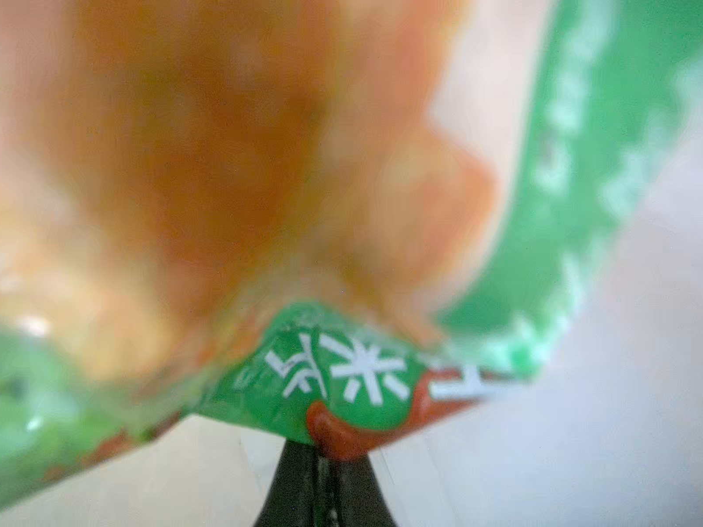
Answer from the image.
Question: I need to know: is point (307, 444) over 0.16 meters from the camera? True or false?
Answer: false

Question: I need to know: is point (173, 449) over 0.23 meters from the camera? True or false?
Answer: false

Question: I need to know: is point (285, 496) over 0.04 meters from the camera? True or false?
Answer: true

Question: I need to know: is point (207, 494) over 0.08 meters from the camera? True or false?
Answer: true

